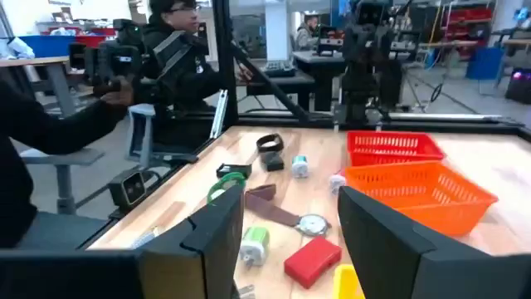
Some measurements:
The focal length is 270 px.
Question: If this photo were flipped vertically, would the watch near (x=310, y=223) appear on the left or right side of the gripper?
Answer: right

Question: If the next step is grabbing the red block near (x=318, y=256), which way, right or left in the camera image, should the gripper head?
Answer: right

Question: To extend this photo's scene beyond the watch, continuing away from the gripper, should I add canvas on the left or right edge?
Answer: right

